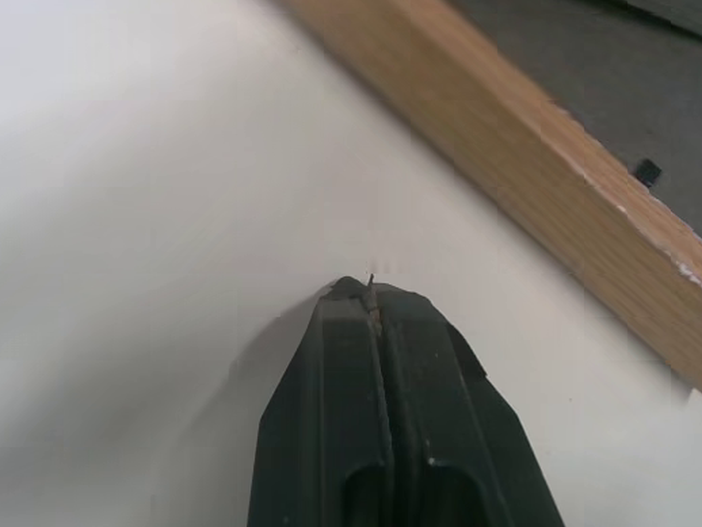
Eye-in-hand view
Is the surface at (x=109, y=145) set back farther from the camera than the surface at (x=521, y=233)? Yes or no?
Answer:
no
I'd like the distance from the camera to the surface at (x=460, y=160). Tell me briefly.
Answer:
The estimated depth of the surface at (x=460, y=160) from the camera is 11.2 cm.
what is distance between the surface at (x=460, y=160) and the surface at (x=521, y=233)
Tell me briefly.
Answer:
The surface at (x=460, y=160) and the surface at (x=521, y=233) are 2.2 cm apart.
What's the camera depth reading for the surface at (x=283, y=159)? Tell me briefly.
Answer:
The camera sees the surface at (x=283, y=159) at a depth of 10.6 cm.
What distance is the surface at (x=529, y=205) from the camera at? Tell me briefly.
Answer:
The surface at (x=529, y=205) lies at roughly 10.8 cm from the camera.
